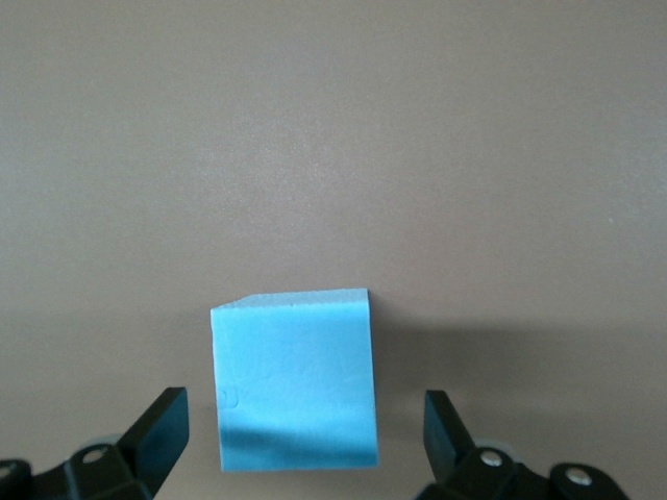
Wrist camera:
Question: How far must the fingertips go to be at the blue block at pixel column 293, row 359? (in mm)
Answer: around 26 mm

